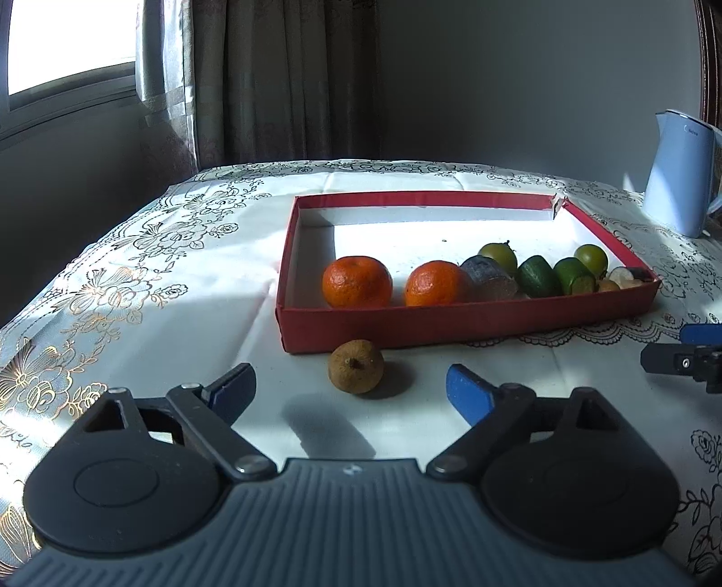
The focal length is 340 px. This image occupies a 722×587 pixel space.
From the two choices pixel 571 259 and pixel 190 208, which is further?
pixel 190 208

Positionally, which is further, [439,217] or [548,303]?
[439,217]

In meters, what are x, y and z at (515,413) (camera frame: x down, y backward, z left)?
(0.034, -0.078, -0.044)

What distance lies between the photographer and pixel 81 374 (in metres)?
0.168

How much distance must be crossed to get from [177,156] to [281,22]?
444 millimetres

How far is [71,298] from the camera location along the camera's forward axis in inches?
9.50

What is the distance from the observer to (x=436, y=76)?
3.458 ft

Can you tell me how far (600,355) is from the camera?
18.3 cm

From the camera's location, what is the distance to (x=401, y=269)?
0.886ft

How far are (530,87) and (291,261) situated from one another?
116.7cm

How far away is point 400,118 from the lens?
1.198 m

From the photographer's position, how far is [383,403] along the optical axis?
0.546 feet

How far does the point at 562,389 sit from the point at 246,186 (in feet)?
1.579

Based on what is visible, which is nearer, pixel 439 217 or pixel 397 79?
pixel 439 217

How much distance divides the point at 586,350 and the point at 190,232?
394mm

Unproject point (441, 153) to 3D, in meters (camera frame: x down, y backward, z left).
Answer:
(-0.511, -1.197, -0.346)

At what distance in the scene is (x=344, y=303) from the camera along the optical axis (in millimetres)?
204

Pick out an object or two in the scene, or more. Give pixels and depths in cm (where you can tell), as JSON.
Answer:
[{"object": "shallow tray", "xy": [451, 323], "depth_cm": 18.6}, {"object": "pale blue kettle", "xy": [681, 174]}, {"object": "tabletop", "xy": [180, 289], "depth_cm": 25.5}]
